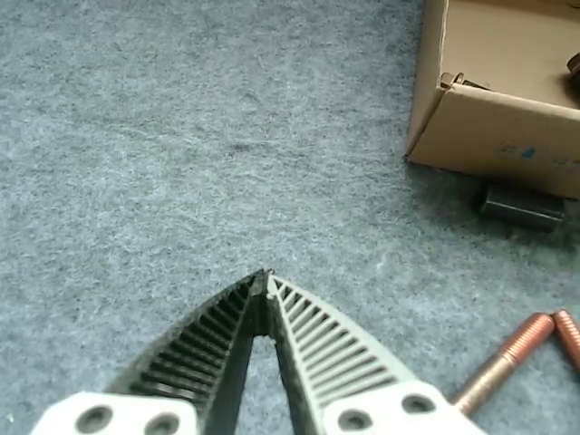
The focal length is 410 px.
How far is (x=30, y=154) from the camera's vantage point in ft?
0.672

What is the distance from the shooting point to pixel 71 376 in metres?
0.161

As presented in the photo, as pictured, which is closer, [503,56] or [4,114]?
[4,114]

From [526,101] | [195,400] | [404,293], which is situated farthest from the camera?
[404,293]

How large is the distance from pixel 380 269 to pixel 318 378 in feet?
0.343

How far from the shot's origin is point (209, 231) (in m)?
0.189

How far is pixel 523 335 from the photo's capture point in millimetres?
165

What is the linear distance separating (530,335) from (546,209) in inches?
2.18

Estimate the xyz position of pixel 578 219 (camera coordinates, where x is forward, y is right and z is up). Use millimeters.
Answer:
(196, 138, -1)

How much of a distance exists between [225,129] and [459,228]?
12.6 centimetres

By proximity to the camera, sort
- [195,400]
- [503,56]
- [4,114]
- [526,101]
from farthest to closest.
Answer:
[503,56] > [4,114] > [526,101] > [195,400]

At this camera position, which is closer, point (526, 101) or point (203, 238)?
point (526, 101)

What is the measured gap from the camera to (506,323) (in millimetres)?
174

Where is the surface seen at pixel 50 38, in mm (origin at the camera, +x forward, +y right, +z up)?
(240, -141, 105)

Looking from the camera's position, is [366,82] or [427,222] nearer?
[427,222]

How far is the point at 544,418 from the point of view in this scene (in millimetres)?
158

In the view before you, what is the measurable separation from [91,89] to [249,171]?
0.102m

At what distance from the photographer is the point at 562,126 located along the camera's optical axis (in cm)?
16.2

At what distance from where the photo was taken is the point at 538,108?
6.21 inches

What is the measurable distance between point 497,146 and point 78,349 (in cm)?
19.6

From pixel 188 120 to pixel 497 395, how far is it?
190mm

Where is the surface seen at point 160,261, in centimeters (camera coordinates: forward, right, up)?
(18.2, -5.8, -1.9)

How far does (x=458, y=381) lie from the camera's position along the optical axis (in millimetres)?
163
